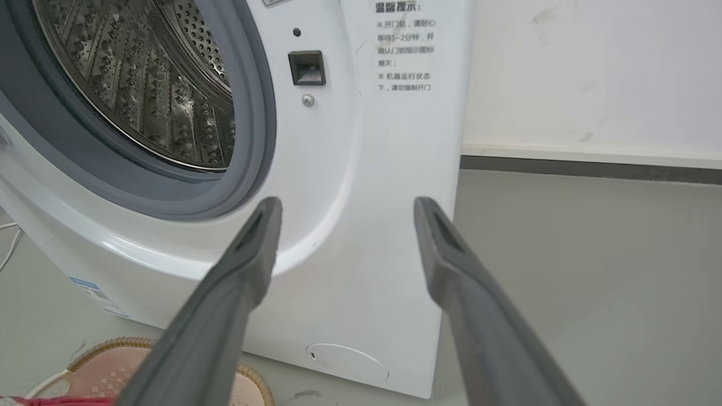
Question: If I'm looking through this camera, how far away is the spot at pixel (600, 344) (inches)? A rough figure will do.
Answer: approx. 21 inches

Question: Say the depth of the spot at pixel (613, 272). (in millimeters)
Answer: approx. 631 millimeters

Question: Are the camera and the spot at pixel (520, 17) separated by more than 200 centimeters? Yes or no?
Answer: no

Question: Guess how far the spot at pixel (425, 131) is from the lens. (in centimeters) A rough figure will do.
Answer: approx. 20 centimeters

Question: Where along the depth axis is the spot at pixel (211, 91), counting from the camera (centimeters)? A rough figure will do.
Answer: approx. 63 centimeters

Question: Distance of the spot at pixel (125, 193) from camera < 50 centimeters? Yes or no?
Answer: yes

